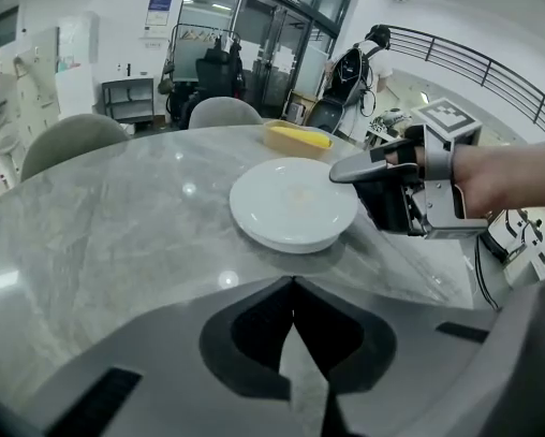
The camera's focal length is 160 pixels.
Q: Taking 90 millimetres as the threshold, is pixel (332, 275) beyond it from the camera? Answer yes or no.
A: Yes
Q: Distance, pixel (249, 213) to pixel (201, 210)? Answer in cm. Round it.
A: 6
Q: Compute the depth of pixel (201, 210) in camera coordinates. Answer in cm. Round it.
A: 19
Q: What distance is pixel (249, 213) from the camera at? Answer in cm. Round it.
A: 18
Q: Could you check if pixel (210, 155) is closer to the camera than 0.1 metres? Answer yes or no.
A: No
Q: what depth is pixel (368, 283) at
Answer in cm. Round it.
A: 16
